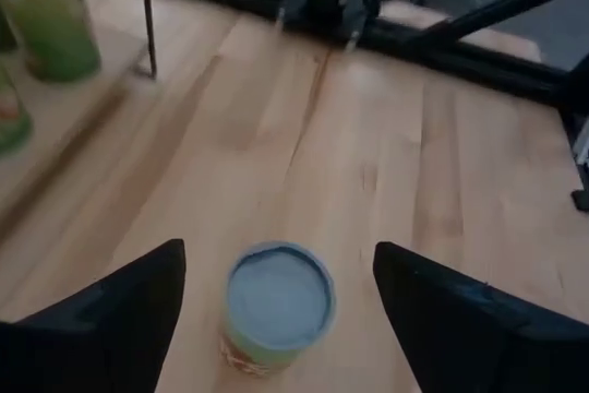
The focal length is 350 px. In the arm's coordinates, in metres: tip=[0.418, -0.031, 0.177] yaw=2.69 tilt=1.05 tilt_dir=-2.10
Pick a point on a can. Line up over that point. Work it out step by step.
Can: at (278, 300)
Spot straight below the gripper: (233, 389)
Offset right in the image ≈ 0.016 m
Offset up in the image ≈ 0.030 m
Image right, in the arm's axes = (cos(yaw), sin(yaw)) = (cos(2.69), sin(2.69)) = (-0.900, 0.436)
Image up, in the arm's axes = (-sin(yaw), cos(yaw)) = (-0.436, -0.900)
Move = offset right × image right + offset up × image up = 0.016 × (-0.900, 0.436) + 0.030 × (-0.436, -0.900) = (-0.027, -0.020) m
Goal = tip + move = (0.418, -0.031) + (-0.027, -0.020) = (0.391, -0.051) m
Distance to move = √((-0.027)² + (-0.020)²) = 0.034 m
Lined up before the move (within 0.02 m)? 0.034 ≥ 0.02, so no
